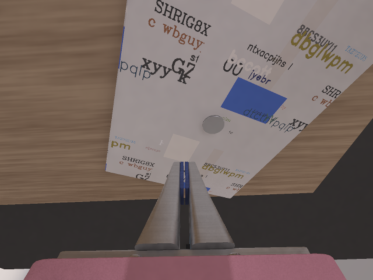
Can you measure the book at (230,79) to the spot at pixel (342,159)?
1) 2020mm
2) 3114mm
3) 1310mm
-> 1
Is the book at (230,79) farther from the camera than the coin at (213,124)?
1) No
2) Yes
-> 1
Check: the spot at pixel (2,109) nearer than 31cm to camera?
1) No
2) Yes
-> 2
